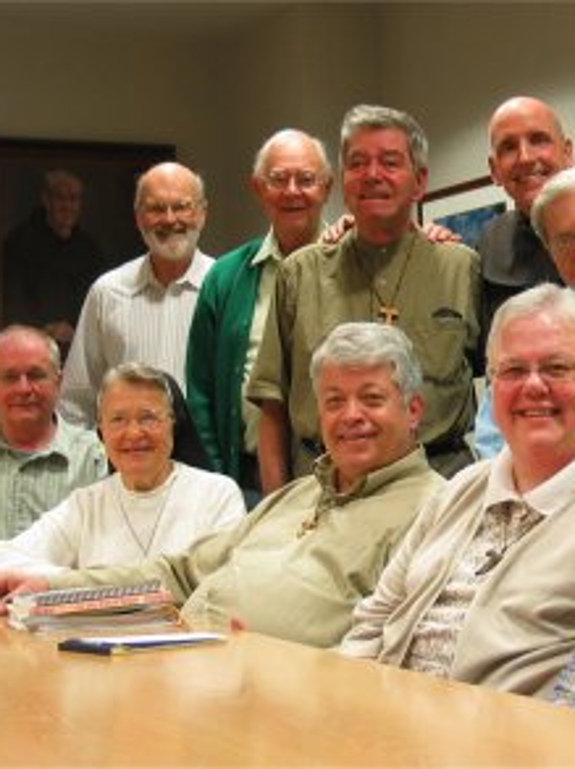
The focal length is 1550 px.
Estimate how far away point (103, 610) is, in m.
2.709
